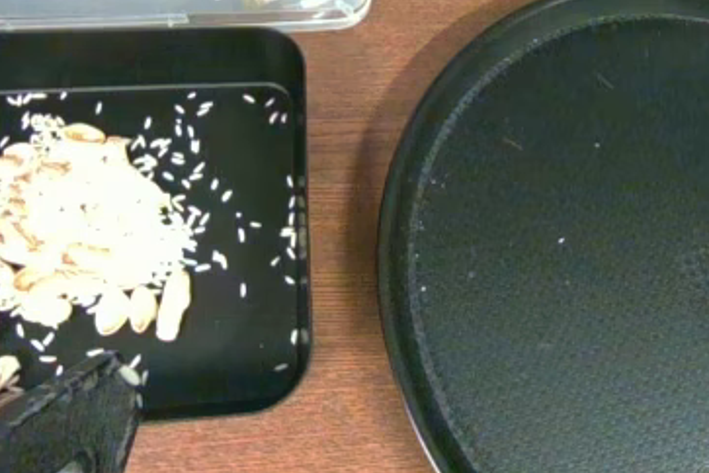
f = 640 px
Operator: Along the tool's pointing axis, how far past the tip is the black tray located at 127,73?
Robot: 25.3 centimeters.
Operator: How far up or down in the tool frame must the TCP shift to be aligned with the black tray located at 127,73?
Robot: Down: 3.5 centimeters.
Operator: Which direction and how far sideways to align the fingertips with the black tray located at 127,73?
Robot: Left: 17.2 centimeters.
